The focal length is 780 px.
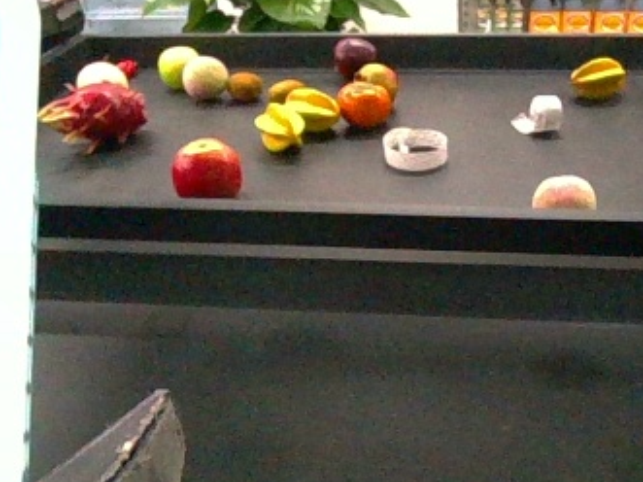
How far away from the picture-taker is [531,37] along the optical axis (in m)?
1.47

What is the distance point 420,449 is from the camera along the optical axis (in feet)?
2.18

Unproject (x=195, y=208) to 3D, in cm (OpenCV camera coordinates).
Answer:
(-14.6, -3.8, 93.6)

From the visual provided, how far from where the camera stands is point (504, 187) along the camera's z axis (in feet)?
3.48

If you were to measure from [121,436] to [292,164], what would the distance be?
3.621 feet

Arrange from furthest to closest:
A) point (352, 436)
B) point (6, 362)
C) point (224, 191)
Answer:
point (224, 191)
point (352, 436)
point (6, 362)

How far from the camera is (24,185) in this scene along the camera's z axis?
13.28 inches

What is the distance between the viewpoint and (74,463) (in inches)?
3.37

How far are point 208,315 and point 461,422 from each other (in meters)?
0.31

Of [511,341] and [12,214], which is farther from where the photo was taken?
[511,341]

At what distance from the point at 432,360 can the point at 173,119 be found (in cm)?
79.2

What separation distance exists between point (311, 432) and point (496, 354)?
0.20 metres

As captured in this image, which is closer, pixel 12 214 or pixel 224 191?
pixel 12 214

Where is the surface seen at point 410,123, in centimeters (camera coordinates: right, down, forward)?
(15.1, -19.7, 129.0)

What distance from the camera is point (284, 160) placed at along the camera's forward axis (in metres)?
1.19

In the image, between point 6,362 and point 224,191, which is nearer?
point 6,362

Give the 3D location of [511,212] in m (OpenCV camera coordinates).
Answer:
(0.218, -0.032, 0.869)

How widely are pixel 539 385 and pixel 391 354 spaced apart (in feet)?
0.49

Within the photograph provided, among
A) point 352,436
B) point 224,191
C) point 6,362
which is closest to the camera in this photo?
point 6,362

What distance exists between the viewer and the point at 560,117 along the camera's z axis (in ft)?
3.99

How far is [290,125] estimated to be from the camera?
1.22 metres

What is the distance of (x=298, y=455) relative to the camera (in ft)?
2.21

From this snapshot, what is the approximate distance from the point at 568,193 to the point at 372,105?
17.40 inches
